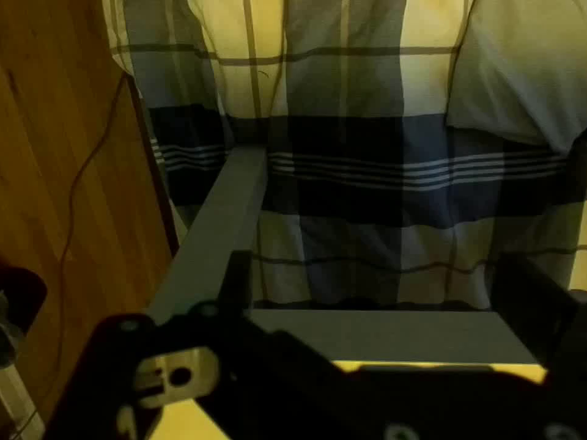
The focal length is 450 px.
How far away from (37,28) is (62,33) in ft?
0.225

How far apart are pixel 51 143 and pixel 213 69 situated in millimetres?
985

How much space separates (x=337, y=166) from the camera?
0.614 metres

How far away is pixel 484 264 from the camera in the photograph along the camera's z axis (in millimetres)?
692

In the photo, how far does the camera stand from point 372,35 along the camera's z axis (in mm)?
541

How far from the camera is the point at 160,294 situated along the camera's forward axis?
343 mm

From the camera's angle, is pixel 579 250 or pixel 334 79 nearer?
pixel 334 79

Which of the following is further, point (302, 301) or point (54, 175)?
point (54, 175)

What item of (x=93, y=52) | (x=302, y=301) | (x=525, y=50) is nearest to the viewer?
(x=525, y=50)

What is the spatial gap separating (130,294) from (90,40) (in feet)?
2.812

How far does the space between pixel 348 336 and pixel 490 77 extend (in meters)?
0.424

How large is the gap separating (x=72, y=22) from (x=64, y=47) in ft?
0.240

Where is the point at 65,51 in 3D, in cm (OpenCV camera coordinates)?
(-62.9, -46.5, 122.9)

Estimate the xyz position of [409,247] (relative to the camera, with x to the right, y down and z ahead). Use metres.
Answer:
(0.166, 0.039, 0.645)

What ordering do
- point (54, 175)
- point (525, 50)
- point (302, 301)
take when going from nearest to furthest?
point (525, 50) → point (302, 301) → point (54, 175)

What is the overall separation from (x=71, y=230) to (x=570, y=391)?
1616 millimetres

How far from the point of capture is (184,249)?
404 mm

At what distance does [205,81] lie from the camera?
2.013 feet

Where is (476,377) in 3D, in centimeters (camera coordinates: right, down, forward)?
(3.8, 3.3, 9.4)

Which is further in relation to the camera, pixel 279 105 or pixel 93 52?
pixel 93 52

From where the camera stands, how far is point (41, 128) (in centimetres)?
133.3

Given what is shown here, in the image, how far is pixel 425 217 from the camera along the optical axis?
622 millimetres

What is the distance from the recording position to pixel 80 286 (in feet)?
5.259
